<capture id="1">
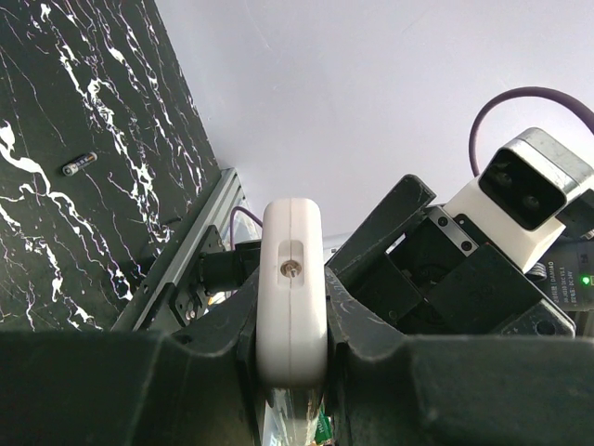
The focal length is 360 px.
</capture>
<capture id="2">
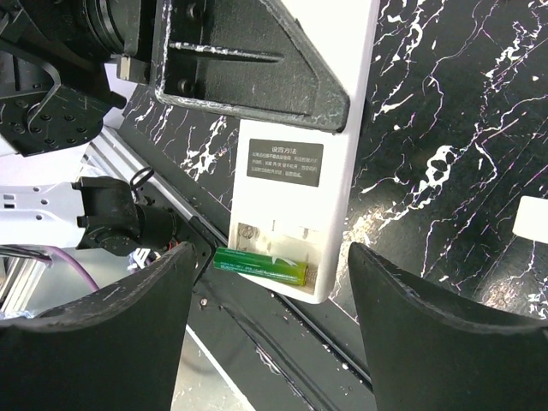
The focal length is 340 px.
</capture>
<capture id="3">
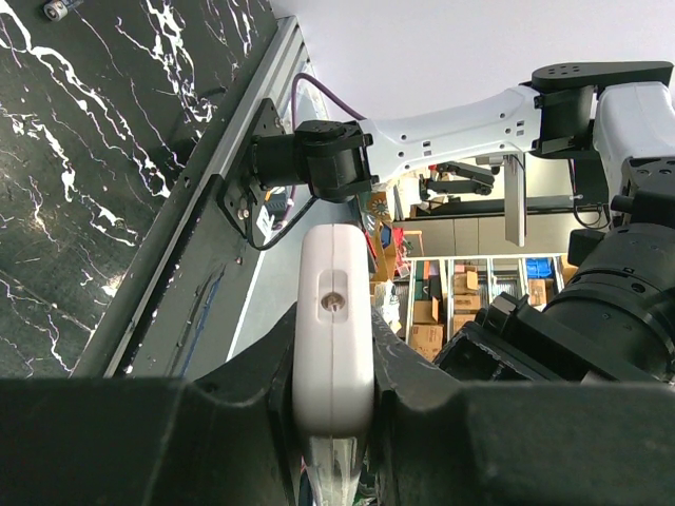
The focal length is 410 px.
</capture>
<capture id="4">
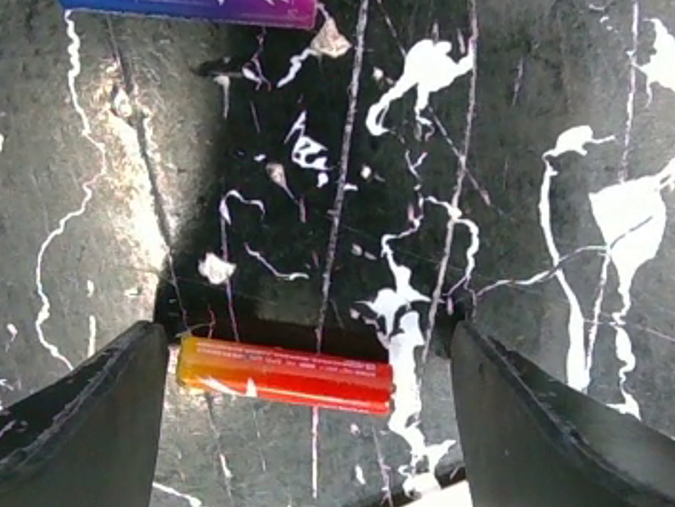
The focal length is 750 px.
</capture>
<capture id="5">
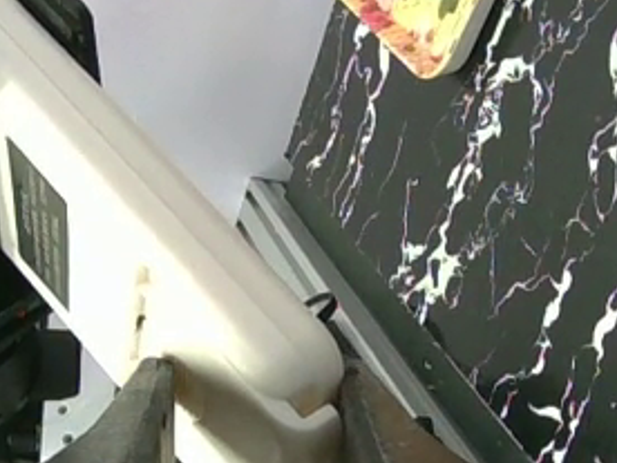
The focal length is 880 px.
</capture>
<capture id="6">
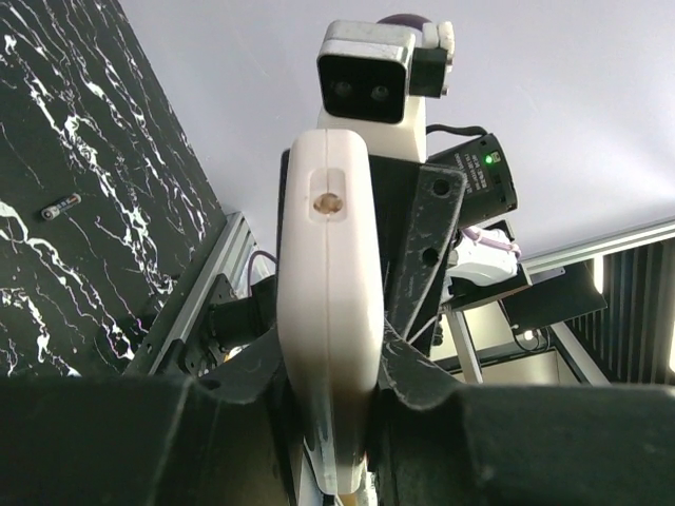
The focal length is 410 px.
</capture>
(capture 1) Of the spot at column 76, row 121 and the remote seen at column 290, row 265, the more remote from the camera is the spot at column 76, row 121.
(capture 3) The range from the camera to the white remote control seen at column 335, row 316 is 3.4 inches.
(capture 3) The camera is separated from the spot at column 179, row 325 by 15.0 inches.
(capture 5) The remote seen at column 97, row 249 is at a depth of 5.6 inches.
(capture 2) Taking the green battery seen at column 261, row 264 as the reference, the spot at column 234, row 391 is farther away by 10.5 inches.
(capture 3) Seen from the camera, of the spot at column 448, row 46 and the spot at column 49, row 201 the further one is the spot at column 448, row 46.
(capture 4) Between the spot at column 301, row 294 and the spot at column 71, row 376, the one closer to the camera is the spot at column 71, row 376.
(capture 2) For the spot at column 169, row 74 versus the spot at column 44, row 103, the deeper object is the spot at column 44, row 103.
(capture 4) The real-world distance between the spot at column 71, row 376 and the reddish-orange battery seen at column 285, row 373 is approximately 1.8 inches.
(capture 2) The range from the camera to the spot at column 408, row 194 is 13.7 inches.
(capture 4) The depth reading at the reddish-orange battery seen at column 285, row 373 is 5.8 inches.
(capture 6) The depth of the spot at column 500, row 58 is 26.8 inches.
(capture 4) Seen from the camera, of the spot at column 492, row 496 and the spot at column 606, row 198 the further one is the spot at column 606, row 198.
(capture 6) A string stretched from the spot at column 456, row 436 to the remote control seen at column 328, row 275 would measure 1.3 inches.
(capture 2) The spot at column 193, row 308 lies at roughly 18.3 inches from the camera.
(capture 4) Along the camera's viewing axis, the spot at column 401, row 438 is 6.4 inches out.
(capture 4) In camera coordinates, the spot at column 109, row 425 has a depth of 4.2 inches.
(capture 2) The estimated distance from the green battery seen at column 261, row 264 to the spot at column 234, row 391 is 13.3 inches.
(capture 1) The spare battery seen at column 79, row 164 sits 13.9 inches from the camera.
